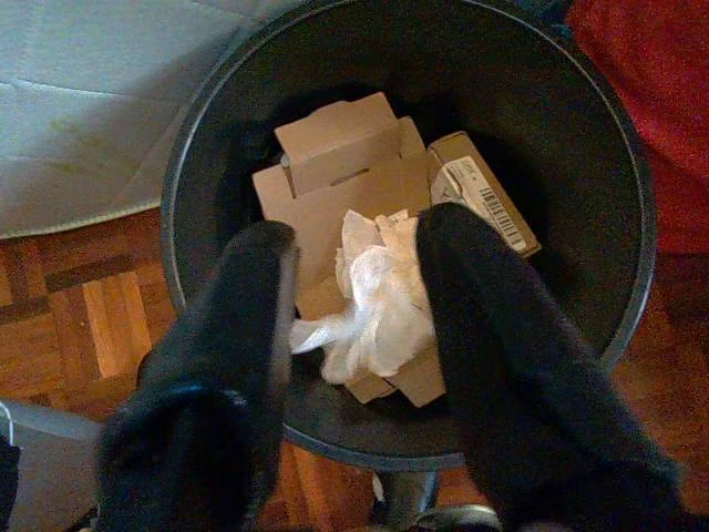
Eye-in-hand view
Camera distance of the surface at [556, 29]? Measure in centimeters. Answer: 27.7 centimeters
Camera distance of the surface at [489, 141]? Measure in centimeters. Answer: 37.3 centimeters
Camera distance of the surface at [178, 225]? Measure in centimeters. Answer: 27.3 centimeters
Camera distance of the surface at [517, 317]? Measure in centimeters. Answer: 6.2 centimeters
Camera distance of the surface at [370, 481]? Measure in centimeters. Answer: 54.3 centimeters
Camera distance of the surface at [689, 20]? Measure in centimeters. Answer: 20.9 centimeters
